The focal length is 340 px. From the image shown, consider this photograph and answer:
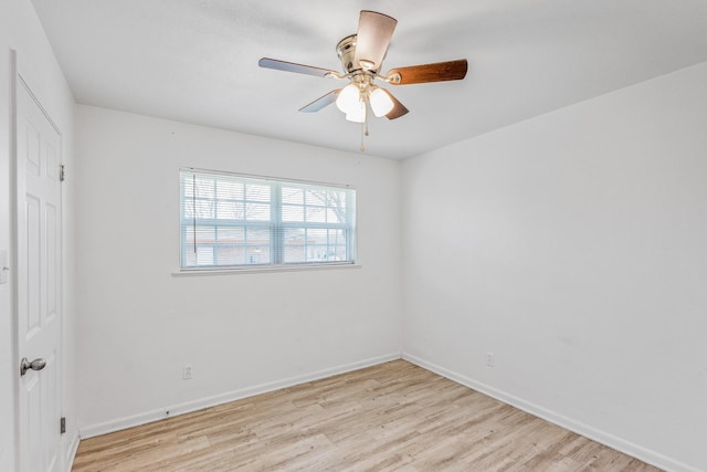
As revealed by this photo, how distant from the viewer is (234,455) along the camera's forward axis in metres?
2.28

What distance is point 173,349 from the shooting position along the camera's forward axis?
282 centimetres

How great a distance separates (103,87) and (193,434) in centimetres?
250

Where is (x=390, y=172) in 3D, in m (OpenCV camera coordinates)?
(0.45, -0.77, 4.16)

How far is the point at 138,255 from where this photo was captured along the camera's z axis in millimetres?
2695

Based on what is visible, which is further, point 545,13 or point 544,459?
point 544,459

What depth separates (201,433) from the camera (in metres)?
2.54

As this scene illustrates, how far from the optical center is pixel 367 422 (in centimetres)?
270

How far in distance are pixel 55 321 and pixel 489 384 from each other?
3.31m

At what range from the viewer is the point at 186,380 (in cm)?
287

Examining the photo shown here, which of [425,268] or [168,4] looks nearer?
[168,4]

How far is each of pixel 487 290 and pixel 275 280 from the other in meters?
2.02

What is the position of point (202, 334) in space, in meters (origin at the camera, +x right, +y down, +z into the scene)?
(-1.30, 0.85, 2.94)

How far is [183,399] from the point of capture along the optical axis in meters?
2.86

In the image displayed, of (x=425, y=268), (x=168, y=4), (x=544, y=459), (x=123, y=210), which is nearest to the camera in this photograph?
(x=168, y=4)

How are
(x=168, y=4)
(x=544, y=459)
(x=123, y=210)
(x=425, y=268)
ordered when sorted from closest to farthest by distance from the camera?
1. (x=168, y=4)
2. (x=544, y=459)
3. (x=123, y=210)
4. (x=425, y=268)

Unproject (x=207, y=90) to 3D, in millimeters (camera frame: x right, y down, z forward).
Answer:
(-978, -974, 2285)

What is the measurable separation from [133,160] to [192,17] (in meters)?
1.56

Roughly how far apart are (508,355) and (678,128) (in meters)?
2.04

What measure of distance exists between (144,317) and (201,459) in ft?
3.77

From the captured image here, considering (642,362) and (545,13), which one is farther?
(642,362)

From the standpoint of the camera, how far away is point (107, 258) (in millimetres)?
2586

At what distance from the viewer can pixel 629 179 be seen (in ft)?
7.53
